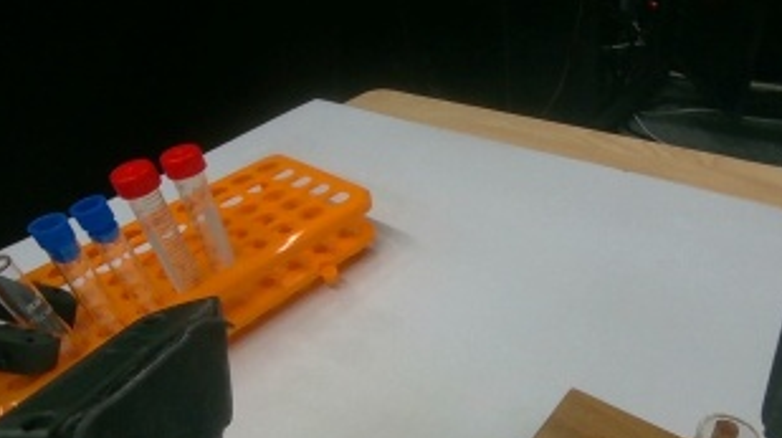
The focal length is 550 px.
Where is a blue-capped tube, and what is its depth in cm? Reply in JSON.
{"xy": [92, 211], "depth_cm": 25.7}
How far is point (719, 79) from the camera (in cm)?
164.6
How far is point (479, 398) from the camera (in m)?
0.29
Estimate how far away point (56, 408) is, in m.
0.06
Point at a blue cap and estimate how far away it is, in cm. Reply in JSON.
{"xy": [51, 231], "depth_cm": 25.0}
